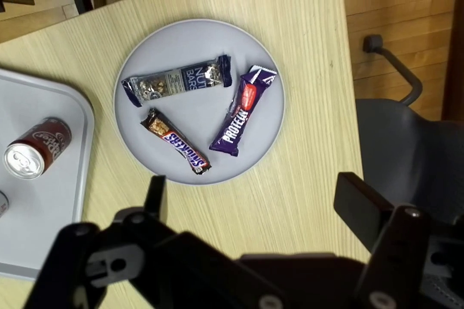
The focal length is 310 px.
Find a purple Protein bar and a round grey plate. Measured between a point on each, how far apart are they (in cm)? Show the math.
Purple Protein bar: at (257, 80), depth ≈ 45.4 cm
Round grey plate: at (192, 41), depth ≈ 45.3 cm
Gap across the image ≈ 10.9 cm
Depth gap = 45.4 - 45.3 = 0.1 cm
Straight-line distance = sqrt(gap across the image^2 + depth gap^2) = sqrt(10.9^2 + 0.1^2) = 10.9 cm
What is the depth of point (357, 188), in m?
0.137
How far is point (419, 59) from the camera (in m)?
1.164
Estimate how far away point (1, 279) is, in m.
0.649
